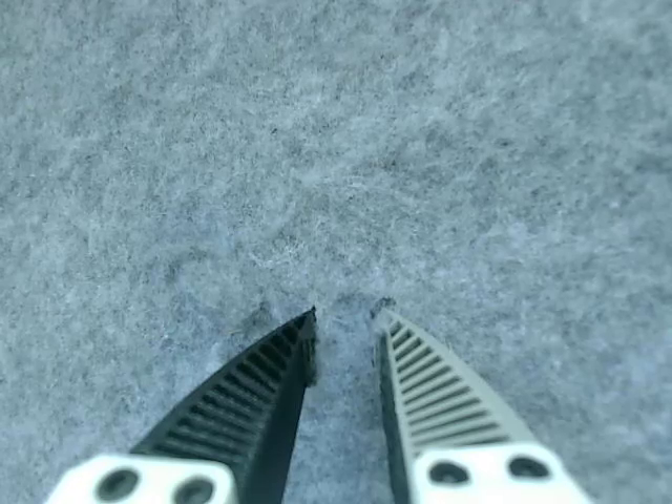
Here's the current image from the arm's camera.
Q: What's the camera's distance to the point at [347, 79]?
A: Approximately 0.13 m.
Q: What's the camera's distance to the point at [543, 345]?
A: Approximately 0.11 m.
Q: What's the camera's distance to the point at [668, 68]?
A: Approximately 0.10 m.
